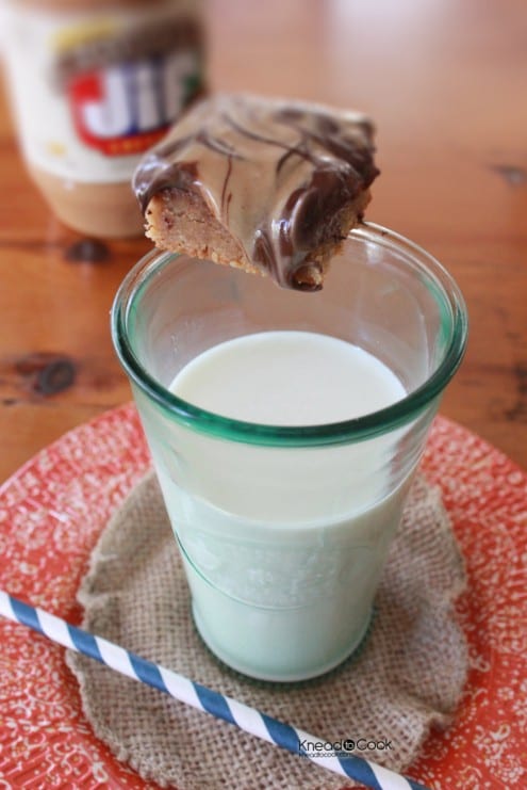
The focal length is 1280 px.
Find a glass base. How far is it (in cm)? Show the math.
Location: (279, 675)
Edges: (211, 651), (347, 658)
Size in pixels = √((347 - 211)² + (658 - 651)²) = 136 px
True size ≈ 4.1 cm
Depth = focal length × true size / size in pixels = 1280 × 4.1 / 136 = 38.6 cm
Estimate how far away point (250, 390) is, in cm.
36.5
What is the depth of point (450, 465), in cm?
42.6
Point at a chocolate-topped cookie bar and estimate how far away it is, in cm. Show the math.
Location: (260, 184)
Edges: (136, 191), (377, 174)
Size in pixels = √((377 - 136)² + (191 - 174)²) = 242 px
True size ≈ 6.4 cm
Depth = focal length × true size / size in pixels = 1280 × 6.4 / 242 = 33.9 cm
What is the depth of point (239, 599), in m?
0.364
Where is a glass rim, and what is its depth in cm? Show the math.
Location: (312, 430)
Edges: (127, 372), (462, 353)
Size in pixels = √((462 - 127)² + (372 - 353)²) = 336 px
True size ≈ 8.2 cm
Depth = focal length × true size / size in pixels = 1280 × 8.2 / 336 = 31.2 cm
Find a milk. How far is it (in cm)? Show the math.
Location: (282, 503)
Edges: (282, 679), (285, 331)
Size in pixels = √((285 - 282)² + (679 - 331)²) = 348 px
True size ≈ 9.7 cm
Depth = focal length × true size / size in pixels = 1280 × 9.7 / 348 = 35.7 cm
